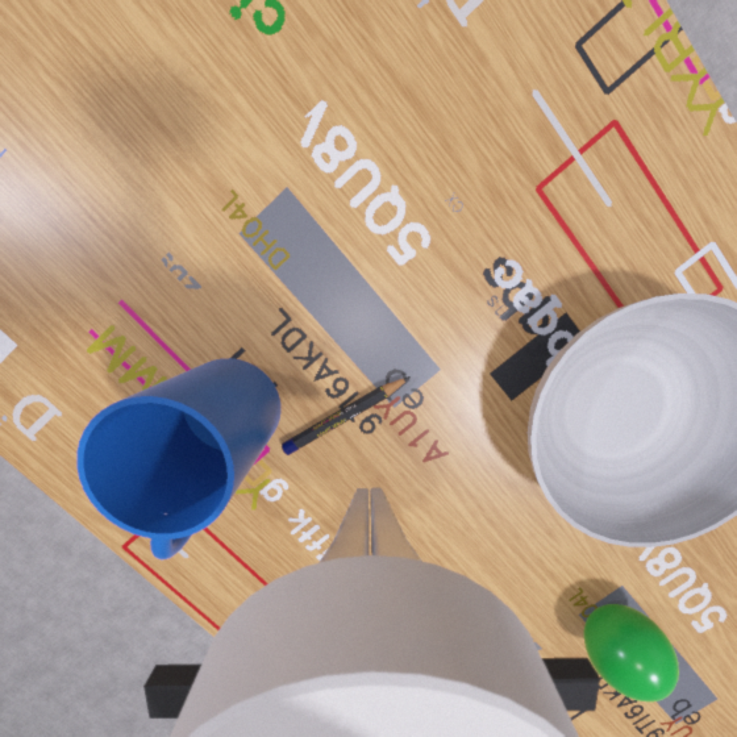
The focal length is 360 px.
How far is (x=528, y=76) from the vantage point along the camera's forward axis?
0.699 feet

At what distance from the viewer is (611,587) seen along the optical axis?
28.7 centimetres

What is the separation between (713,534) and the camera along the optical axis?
0.914 feet

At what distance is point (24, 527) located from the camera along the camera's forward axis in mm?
1022

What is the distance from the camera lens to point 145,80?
211mm

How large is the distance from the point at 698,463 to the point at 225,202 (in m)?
0.362

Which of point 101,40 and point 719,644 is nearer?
point 101,40

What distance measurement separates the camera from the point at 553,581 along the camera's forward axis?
11.23 inches

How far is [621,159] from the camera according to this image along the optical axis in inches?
8.78

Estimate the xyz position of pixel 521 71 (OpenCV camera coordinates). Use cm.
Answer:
(9.1, -17.7, 21.3)

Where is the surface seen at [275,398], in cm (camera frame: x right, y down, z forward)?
(-6.3, 2.0, 24.2)

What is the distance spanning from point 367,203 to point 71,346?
0.725 ft

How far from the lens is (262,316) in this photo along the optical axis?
240 mm

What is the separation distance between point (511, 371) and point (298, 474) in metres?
0.171

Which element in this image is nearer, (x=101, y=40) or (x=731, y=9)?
(x=101, y=40)

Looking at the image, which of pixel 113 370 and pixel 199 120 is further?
pixel 113 370

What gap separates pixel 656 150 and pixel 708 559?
0.308 m
